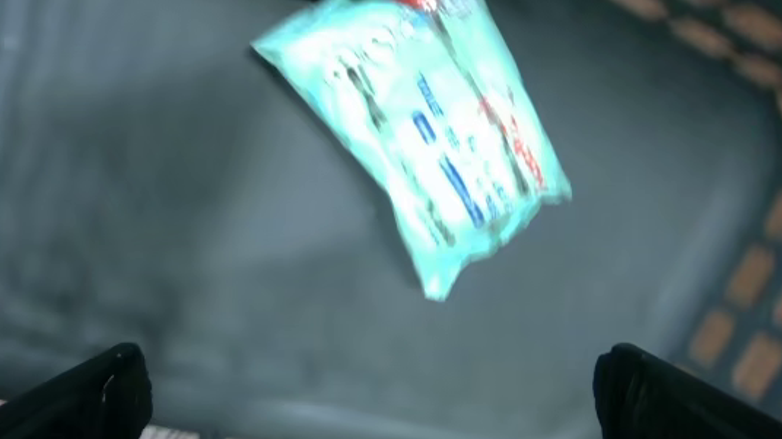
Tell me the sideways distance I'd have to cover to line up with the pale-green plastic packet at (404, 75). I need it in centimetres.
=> right by 1.0 centimetres
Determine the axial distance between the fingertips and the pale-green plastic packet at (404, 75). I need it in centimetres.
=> 9.6 centimetres
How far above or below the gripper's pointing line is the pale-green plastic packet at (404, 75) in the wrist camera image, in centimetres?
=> up by 3.9 centimetres
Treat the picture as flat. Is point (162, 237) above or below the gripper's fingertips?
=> above
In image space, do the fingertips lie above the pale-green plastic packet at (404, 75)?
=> no
